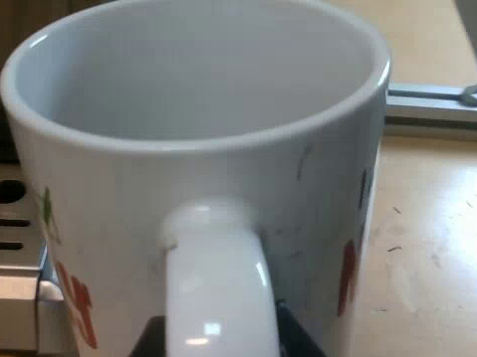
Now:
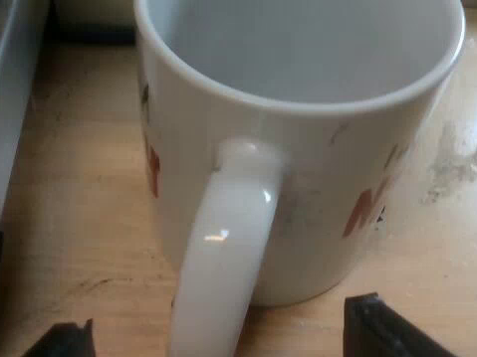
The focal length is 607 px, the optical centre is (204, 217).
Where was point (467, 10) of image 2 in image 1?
[385, 137]
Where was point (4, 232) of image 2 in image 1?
hidden
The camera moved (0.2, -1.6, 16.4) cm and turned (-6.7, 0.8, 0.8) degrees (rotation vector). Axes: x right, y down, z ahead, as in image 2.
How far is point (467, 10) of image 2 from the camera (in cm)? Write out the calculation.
In image 1: (385, 137)
Lens distortion: small
Corrected for the turn = (385, 137) rotated by (6.7, -0.8, -0.8) degrees = (378, 61)
Shift in x = 378 - 467 = -89 px
Pixels from centre = 378 - 204 = 174 px
Depth = (focal length × move right - pixels from centre × move ahead) / shift = (607 × 0.2 - 174 × 16.4) / (-89) = (121.4 - 2853.6) / (-89) = -2732.2 / (-89) = 30.7 cm
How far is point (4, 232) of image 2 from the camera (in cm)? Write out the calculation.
In image 1: hidden, so can't triangulate
Depth ≈ 22.1 cm
